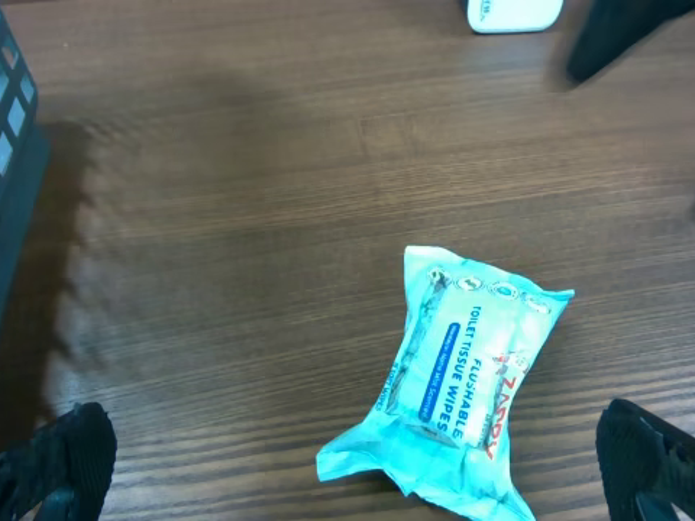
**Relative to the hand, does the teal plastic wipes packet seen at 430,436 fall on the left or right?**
right

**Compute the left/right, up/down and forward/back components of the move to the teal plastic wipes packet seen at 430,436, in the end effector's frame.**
right: 2.7 centimeters, then down: 6.0 centimeters, then forward: 5.5 centimeters

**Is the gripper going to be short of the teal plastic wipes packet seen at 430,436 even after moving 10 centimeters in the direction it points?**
no

